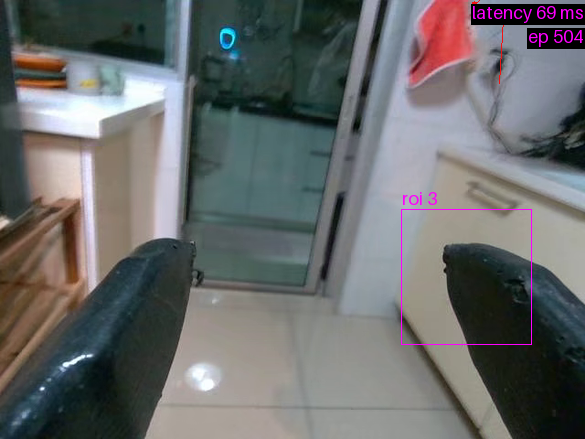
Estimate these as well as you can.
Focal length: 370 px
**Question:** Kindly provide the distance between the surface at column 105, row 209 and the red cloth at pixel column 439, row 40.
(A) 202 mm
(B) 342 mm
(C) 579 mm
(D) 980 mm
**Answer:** (D)

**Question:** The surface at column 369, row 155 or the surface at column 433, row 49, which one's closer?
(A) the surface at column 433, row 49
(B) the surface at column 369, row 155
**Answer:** (A)

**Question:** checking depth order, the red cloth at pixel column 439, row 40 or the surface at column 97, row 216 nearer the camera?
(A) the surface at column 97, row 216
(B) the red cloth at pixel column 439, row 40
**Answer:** (A)

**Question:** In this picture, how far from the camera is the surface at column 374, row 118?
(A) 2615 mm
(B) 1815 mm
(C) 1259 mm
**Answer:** (C)

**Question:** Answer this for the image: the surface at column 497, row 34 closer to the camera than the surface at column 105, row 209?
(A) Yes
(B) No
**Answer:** (B)

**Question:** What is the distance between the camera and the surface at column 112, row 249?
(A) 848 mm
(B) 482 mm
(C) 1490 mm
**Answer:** (A)

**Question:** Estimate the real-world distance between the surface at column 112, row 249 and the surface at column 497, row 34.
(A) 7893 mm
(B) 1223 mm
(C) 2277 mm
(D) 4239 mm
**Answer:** (B)

